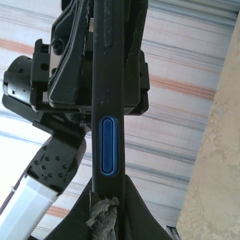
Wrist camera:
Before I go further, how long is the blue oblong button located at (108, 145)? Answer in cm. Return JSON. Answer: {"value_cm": 2.2}
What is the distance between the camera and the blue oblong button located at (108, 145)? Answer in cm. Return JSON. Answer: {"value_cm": 7.3}
